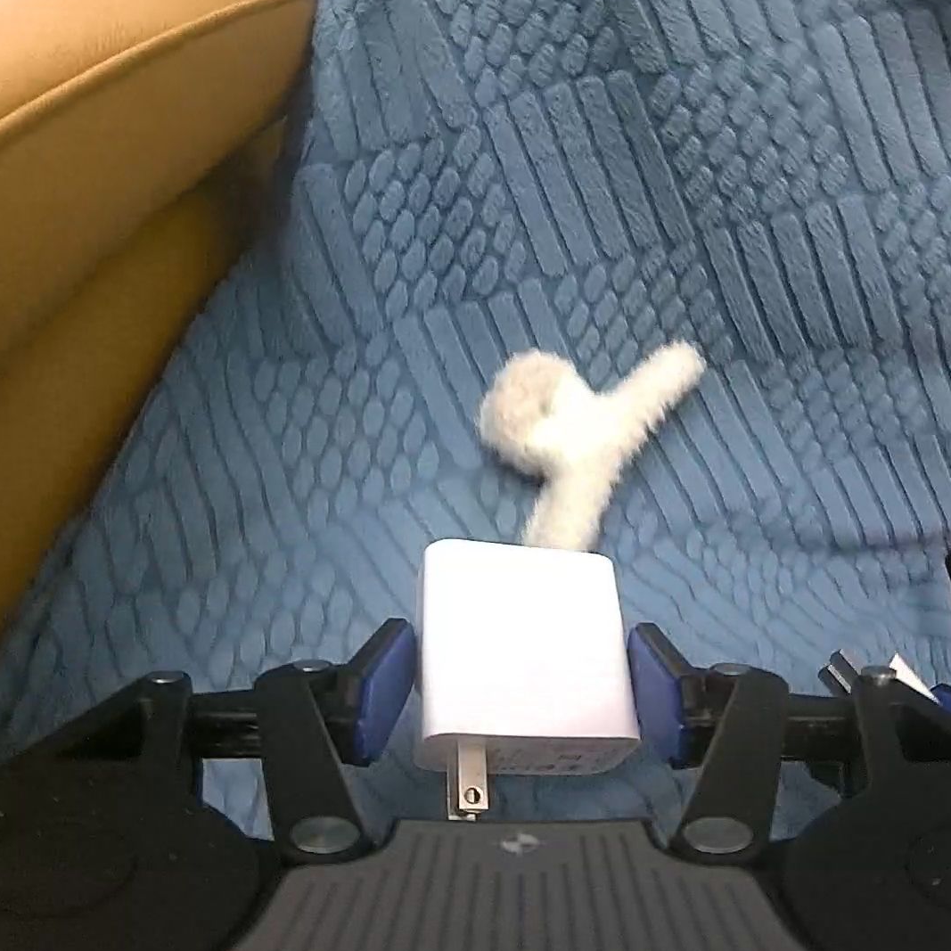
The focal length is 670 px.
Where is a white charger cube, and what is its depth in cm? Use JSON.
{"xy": [524, 644], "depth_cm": 13.6}
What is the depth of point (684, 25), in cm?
16.2
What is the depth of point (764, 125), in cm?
18.2
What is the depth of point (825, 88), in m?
0.172
